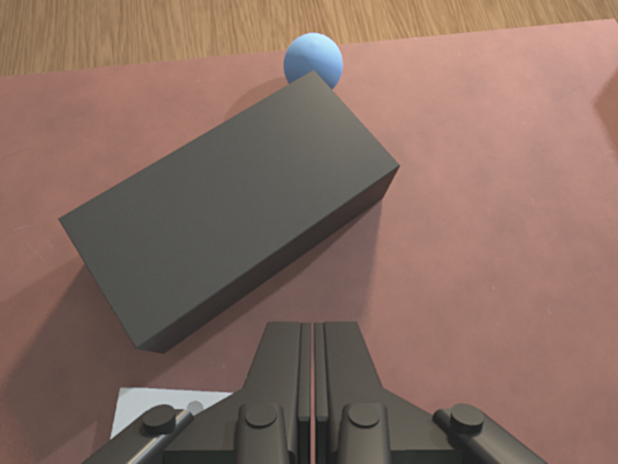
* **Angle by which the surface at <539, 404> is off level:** 0°
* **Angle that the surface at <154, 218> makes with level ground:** 0°
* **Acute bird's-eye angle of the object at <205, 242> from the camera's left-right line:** 37°
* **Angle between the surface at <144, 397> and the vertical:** 90°
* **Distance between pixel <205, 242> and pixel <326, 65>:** 19.6 cm
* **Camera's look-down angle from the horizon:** 70°
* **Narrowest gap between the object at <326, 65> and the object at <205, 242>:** 0.6 cm
